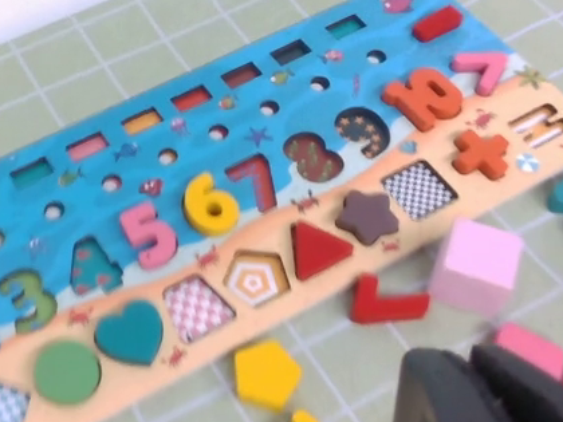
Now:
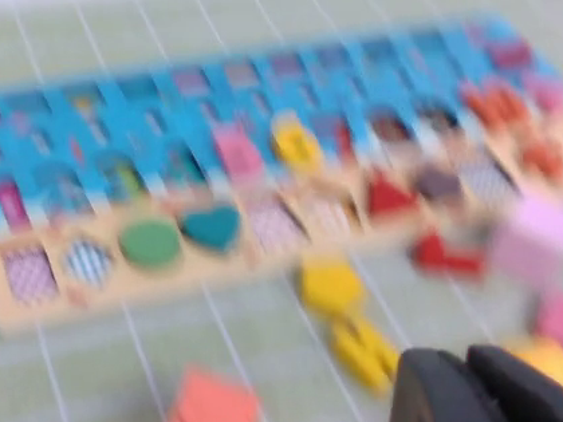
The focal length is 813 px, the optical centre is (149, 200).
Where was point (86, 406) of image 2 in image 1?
out of view
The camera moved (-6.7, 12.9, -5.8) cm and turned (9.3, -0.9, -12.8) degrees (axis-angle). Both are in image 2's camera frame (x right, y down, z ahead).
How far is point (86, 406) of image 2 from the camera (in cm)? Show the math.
Same point in image 1: out of view, so can't triangulate
Depth by eye ≈ 39.1 cm
